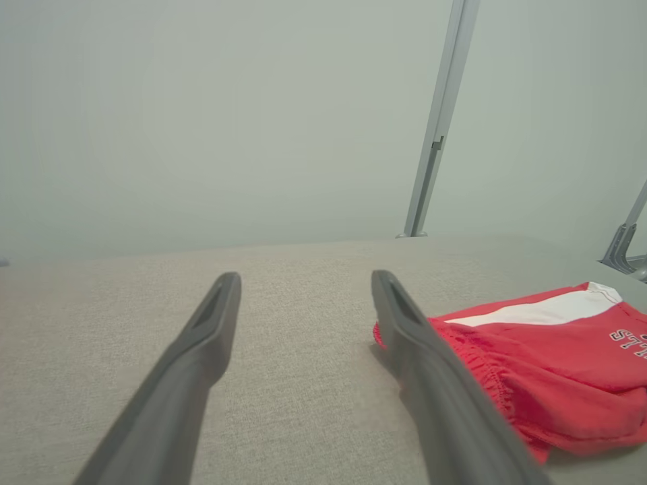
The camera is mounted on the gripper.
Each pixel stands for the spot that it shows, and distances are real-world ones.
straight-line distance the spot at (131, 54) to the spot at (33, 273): 42.4 centimetres.
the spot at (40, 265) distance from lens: 38.3 centimetres.
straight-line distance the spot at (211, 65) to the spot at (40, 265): 45.3 centimetres.
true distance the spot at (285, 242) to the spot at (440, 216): 45.5 centimetres.
